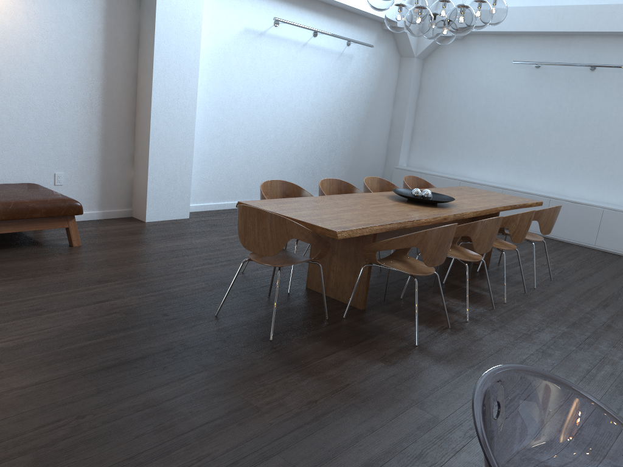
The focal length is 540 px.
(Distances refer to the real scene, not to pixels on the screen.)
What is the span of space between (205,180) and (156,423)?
486cm

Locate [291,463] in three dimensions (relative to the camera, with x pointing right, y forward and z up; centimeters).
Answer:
(-9, 233, -100)

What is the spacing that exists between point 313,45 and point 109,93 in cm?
332

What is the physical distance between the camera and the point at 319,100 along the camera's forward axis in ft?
27.3

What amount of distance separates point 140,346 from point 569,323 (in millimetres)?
3444

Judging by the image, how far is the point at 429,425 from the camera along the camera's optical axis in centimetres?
276

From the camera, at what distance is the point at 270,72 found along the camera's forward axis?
7.44m

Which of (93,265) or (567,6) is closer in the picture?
(93,265)

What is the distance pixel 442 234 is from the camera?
3664 millimetres

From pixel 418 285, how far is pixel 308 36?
4461 millimetres

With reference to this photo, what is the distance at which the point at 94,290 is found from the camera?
3.98 meters

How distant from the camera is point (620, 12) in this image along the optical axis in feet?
24.2

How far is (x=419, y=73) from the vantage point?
31.8 feet

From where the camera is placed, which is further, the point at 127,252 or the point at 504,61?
the point at 504,61

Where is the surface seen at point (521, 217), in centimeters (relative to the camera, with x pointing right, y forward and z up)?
(185, 476, 14)

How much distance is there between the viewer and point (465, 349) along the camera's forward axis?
3740mm

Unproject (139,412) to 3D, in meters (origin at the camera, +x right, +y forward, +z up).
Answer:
(-0.82, 2.57, -0.85)

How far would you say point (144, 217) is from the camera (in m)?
6.18

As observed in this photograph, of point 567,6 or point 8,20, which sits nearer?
point 8,20

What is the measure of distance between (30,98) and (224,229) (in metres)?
2.37

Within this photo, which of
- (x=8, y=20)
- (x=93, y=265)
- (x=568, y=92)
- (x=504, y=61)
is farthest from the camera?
(x=504, y=61)

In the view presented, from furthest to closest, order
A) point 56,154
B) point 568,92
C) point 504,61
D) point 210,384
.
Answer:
point 504,61, point 568,92, point 56,154, point 210,384

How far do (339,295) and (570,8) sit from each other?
6149 millimetres
